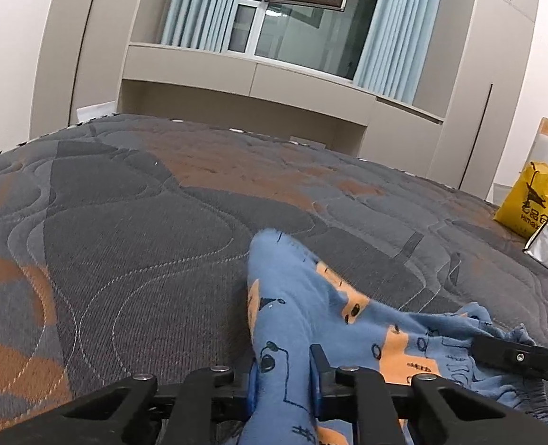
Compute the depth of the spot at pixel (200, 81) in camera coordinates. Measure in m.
The camera is 1.707 m from the spot at pixel (200, 81).
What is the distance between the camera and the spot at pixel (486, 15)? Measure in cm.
I'd estimate 166.1 cm.
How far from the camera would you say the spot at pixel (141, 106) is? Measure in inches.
Around 78.4 in.
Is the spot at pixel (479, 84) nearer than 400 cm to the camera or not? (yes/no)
yes
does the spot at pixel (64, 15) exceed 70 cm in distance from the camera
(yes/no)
yes
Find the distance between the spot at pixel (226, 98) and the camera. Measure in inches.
It's 79.3 in away.
